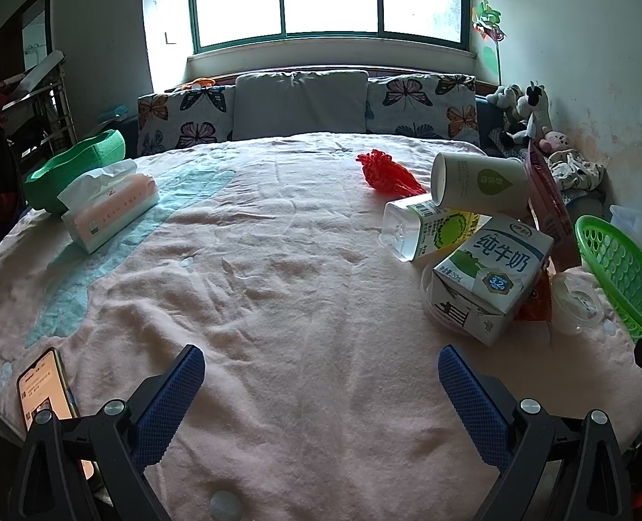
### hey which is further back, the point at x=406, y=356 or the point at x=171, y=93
point at x=171, y=93

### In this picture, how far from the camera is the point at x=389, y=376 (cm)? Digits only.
19.6

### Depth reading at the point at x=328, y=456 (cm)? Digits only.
15.2

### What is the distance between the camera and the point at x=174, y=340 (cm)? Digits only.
21.7

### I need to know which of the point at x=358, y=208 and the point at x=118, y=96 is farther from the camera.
point at x=118, y=96

